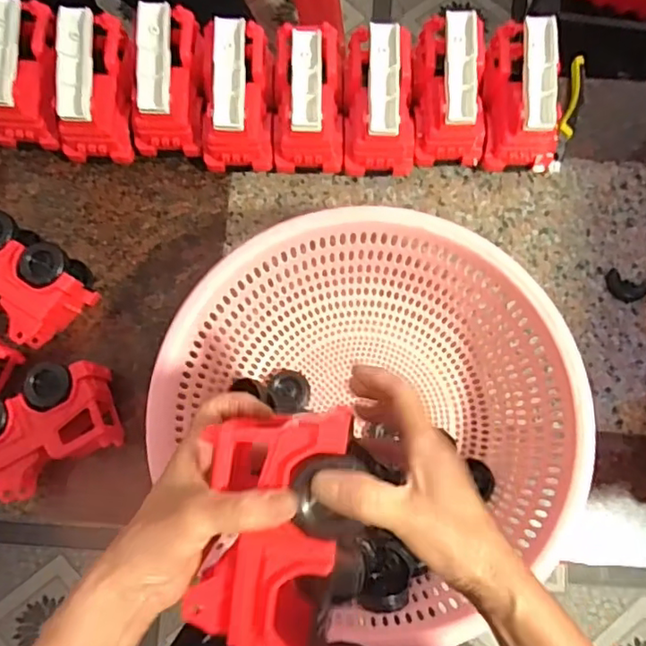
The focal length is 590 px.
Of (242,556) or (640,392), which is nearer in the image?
(242,556)

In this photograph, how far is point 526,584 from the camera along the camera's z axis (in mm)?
325

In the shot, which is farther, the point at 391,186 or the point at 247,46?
the point at 391,186

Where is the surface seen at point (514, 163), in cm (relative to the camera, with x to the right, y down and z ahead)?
(22.3, -18.6, 68.9)

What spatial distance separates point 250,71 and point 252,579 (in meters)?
0.536

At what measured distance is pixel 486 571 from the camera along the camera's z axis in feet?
1.068

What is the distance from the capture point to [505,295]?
57.5 centimetres

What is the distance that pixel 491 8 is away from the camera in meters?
1.558

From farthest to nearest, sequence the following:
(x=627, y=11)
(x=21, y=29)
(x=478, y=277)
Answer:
(x=627, y=11)
(x=21, y=29)
(x=478, y=277)

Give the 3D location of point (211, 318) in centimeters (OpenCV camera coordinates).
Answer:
(-11.0, -0.4, 58.6)

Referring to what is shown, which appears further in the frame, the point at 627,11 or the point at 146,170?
the point at 627,11

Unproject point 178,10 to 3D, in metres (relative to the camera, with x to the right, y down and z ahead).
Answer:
(-0.163, -0.352, 0.667)

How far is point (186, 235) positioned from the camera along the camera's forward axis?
28.19 inches

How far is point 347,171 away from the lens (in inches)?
27.78

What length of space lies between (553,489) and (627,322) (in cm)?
25.8

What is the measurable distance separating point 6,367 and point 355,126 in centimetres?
48.5

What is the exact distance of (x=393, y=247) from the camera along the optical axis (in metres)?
0.614

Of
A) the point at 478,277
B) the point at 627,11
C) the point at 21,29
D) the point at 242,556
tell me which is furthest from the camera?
the point at 627,11

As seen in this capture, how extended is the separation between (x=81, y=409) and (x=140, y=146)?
320 millimetres

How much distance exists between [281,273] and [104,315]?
237mm

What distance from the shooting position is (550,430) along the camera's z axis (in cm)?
56.3

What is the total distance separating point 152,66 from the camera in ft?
2.130

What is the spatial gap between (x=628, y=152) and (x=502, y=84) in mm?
198
